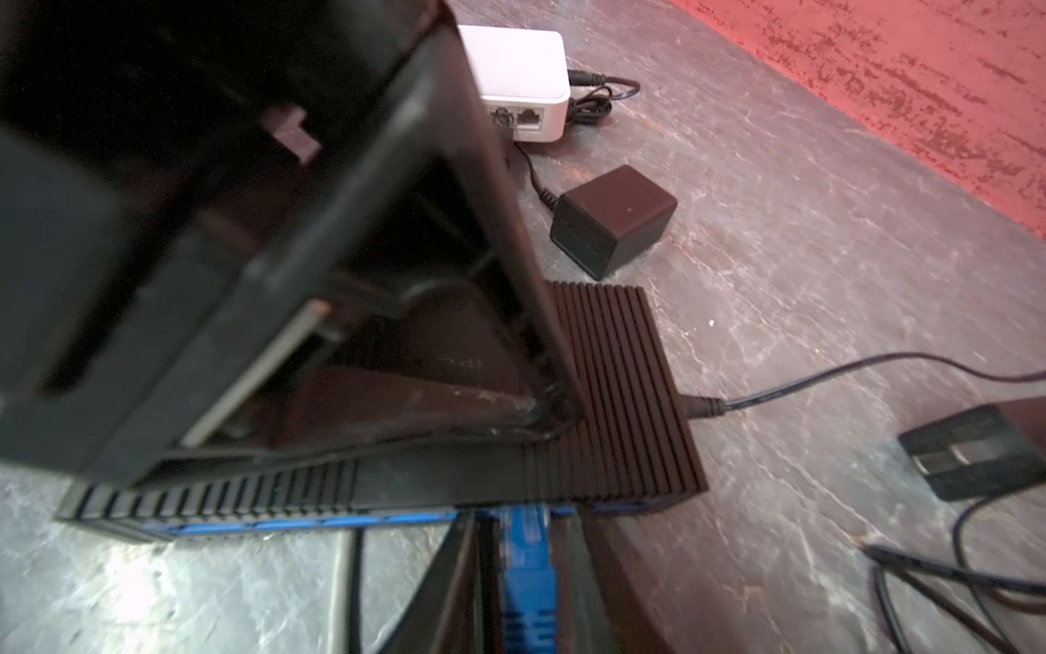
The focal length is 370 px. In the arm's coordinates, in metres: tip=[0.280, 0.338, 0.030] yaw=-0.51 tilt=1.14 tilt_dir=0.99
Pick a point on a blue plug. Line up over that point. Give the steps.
Blue plug: at (529, 565)
Spot straight below the gripper: (512, 527)
Gap right in the image ≈ 0.003 m
Gap up in the image ≈ -0.009 m
Image right, in the arm's axes = (cos(yaw), sin(yaw)) = (cos(-0.51), sin(-0.51)) = (0.873, -0.488)
Image up, in the arm's axes = (-sin(yaw), cos(yaw)) = (0.488, 0.873)
Move = gap right * image right + gap up * image up = 0.003 * (0.873, -0.488) + (-0.009) * (0.488, 0.873) = (-0.002, -0.009) m
Target = tip + move = (0.280, 0.338) + (-0.002, -0.009) = (0.278, 0.329) m
Distance to move = sqrt((-0.002)^2 + (-0.009)^2) = 0.009 m
Lined up to begin with (within 0.02 m)? 0.009 < 0.02, so yes
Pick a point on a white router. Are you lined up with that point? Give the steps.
White router: at (521, 74)
Spot straight below the gripper: (512, 527)
Gap right in the image ≈ 0.001 m
Gap up in the image ≈ 0.203 m
Image right, in the arm's axes = (cos(yaw), sin(yaw)) = (cos(-0.51), sin(-0.51)) = (0.873, -0.488)
Image up, in the arm's axes = (-sin(yaw), cos(yaw)) = (0.488, 0.873)
Move = gap right * image right + gap up * image up = 0.001 * (0.873, -0.488) + 0.203 * (0.488, 0.873) = (0.100, 0.177) m
Target = tip + move = (0.280, 0.338) + (0.100, 0.177) = (0.380, 0.515) m
Distance to move = sqrt(0.100^2 + 0.177^2) = 0.203 m
Lined up (within 0.02 m)? 0.203 >= 0.02, so no
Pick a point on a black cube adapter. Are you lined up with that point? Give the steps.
Black cube adapter: at (614, 221)
Spot straight below the gripper: (512, 527)
Gap right in the image ≈ 0.043 m
Gap up in the image ≈ 0.110 m
Image right, in the arm's axes = (cos(yaw), sin(yaw)) = (cos(-0.51), sin(-0.51)) = (0.873, -0.488)
Image up, in the arm's axes = (-sin(yaw), cos(yaw)) = (0.488, 0.873)
Move = gap right * image right + gap up * image up = 0.043 * (0.873, -0.488) + 0.110 * (0.488, 0.873) = (0.091, 0.075) m
Target = tip + move = (0.280, 0.338) + (0.091, 0.075) = (0.371, 0.413) m
Distance to move = sqrt(0.091^2 + 0.075^2) = 0.118 m
Lined up (within 0.02 m)? 0.118 >= 0.02, so no
